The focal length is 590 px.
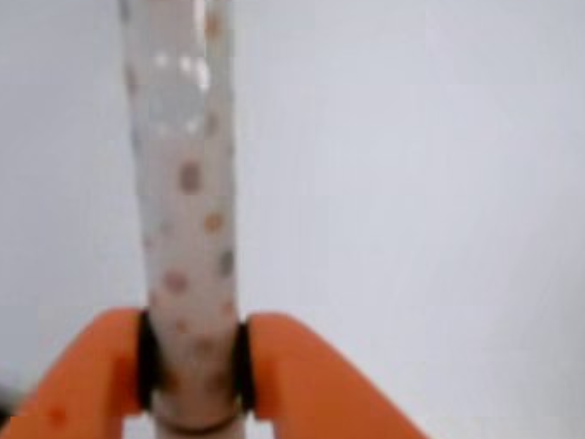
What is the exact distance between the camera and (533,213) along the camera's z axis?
0.869 feet

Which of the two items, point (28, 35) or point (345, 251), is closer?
point (28, 35)

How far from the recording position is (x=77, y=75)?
0.648 feet

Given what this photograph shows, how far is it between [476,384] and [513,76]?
0.425 feet

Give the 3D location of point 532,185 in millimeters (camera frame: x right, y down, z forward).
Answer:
(101, -15, 264)

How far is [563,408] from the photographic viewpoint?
272 millimetres

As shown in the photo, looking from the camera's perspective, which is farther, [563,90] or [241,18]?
[563,90]

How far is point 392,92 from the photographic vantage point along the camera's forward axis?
24.1 cm

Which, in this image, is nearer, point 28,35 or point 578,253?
point 28,35

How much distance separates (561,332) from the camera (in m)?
0.271

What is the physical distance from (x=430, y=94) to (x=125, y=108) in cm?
12.4

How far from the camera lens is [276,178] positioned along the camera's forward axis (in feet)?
0.740

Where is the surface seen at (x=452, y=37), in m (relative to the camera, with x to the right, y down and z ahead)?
(0.066, -0.076, 0.249)

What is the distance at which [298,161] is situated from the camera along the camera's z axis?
8.99 inches

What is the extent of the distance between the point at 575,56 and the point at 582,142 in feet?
0.124

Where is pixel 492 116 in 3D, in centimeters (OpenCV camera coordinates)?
(8.3, -4.4, 25.7)

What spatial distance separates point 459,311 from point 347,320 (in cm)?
5.0

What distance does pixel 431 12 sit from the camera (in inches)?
9.63

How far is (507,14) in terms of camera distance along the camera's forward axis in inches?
10.12

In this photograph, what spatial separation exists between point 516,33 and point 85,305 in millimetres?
207

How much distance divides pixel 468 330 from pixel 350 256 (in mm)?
60
